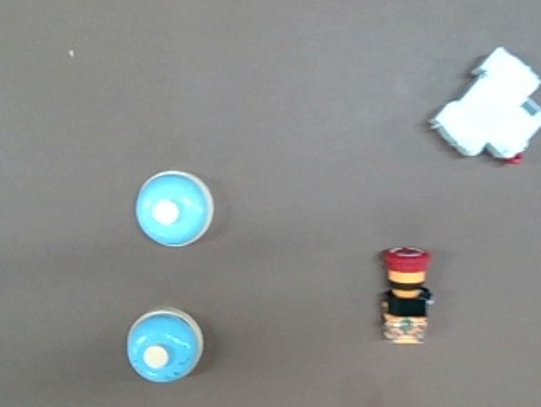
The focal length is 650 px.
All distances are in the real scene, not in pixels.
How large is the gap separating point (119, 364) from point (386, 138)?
1.012ft

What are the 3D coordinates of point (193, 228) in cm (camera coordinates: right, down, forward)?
(-6.3, 2.1, 53.5)

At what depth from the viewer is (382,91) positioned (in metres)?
0.54

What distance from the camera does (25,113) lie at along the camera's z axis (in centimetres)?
56.8

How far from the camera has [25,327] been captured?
584 millimetres

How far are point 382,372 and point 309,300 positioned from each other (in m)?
0.09

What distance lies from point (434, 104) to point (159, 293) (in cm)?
28.6

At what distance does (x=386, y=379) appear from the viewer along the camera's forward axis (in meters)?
0.56

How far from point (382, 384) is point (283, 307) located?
112 millimetres

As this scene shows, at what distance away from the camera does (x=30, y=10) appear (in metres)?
0.56

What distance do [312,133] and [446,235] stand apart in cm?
14.4

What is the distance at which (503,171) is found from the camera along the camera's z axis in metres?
0.54

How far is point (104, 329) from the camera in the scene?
22.78 inches

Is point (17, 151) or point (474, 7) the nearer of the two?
point (474, 7)

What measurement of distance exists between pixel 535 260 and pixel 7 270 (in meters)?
0.46

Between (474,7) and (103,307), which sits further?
(103,307)

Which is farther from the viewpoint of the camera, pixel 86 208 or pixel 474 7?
pixel 86 208

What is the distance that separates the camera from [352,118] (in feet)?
1.80

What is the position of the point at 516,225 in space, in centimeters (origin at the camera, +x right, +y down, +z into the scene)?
(21.0, 1.9, 54.4)

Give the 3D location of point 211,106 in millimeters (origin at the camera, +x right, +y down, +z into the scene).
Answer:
(-49, -81, 556)

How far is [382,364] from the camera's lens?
0.56 m
